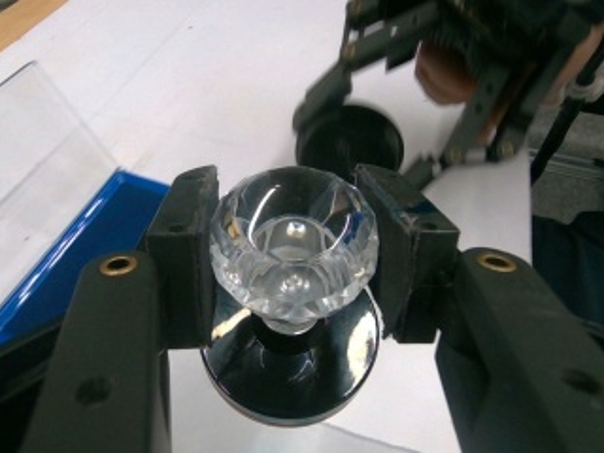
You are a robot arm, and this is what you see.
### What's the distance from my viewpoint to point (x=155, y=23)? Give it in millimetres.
About 427 mm.

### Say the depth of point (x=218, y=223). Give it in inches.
About 4 in.

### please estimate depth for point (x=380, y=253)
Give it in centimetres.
About 10 cm.

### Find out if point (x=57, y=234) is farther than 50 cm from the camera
No.

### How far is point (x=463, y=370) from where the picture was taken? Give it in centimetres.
About 8 cm.

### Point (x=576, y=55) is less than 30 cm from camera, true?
Yes.

